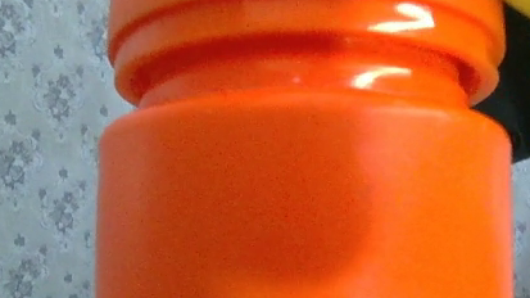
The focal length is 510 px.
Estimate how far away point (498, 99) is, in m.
0.131
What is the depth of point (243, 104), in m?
0.048
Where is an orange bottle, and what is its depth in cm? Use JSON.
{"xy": [306, 253], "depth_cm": 4.7}
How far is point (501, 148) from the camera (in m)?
0.056
